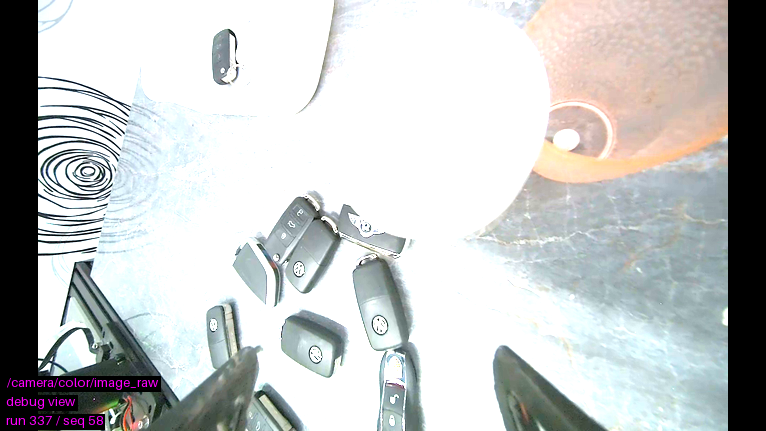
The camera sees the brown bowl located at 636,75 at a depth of 0.120 m.
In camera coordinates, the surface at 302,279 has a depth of 0.224 m.
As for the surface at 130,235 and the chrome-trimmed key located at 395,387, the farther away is the surface at 130,235.
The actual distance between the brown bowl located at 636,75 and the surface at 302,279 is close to 0.254 m.
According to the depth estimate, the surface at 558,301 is 0.151 m from the camera.
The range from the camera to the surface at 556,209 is 0.156 m.
